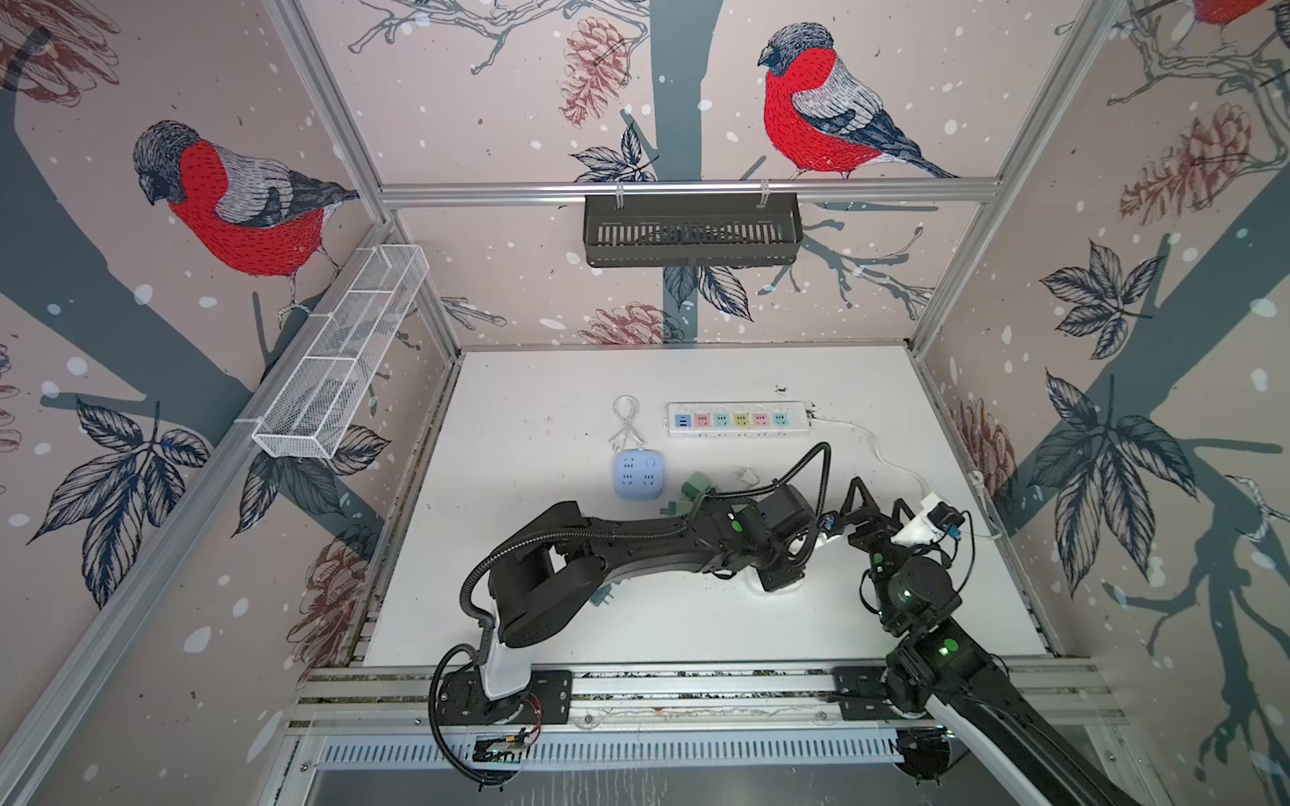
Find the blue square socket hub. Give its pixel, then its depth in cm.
(638, 473), 98.2 cm
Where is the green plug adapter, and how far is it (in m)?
(699, 482), 0.984 m
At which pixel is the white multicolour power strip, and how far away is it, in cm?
(684, 419), 105.4 cm
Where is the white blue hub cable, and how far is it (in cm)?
(625, 406), 111.3 cm
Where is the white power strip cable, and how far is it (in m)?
(889, 465), 1.010 m
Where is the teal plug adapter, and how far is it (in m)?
(597, 598), 0.828 m
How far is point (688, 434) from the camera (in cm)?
104.4
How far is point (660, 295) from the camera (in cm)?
115.8
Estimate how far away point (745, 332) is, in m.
1.249
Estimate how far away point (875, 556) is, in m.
0.709
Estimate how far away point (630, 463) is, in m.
0.980
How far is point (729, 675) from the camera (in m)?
0.779
